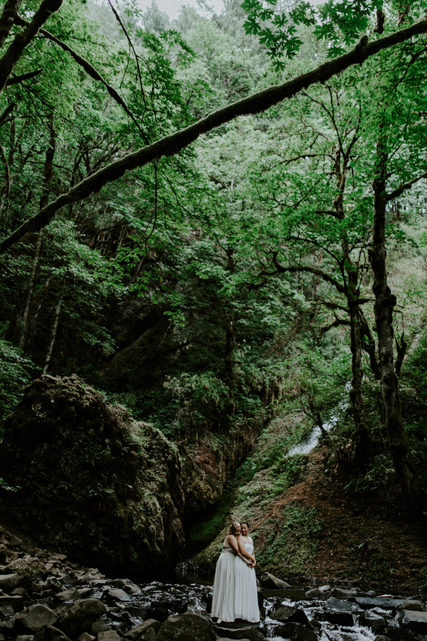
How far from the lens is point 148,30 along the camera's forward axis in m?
5.73

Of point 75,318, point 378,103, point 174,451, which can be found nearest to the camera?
point 378,103

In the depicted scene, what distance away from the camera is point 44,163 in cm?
1295

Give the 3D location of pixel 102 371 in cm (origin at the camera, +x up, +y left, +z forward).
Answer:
(-233, 507, 1636)

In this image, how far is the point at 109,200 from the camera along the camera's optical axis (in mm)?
16625

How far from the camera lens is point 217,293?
1623cm

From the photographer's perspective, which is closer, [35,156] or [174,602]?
[174,602]

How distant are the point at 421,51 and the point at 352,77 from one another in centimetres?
193

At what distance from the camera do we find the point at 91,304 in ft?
43.9

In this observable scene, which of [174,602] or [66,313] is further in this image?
[66,313]

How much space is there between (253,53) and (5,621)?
36.2 metres

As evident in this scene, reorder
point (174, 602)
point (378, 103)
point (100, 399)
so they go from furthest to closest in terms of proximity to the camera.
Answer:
point (100, 399)
point (378, 103)
point (174, 602)

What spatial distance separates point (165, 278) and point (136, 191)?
499 centimetres

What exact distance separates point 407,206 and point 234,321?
20.2 metres

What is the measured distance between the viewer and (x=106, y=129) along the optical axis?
1408 centimetres

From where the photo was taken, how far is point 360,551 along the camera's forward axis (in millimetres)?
7992

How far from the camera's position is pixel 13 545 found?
22.3 feet

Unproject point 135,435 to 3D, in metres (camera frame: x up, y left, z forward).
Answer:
(-3.30, 2.23, 10.27)

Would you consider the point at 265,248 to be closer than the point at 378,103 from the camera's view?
No

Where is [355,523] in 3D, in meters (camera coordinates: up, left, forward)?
(-4.96, -3.48, 8.78)

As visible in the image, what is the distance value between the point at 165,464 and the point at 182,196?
26.9 ft

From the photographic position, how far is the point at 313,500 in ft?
33.7

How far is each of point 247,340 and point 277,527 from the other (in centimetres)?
1023
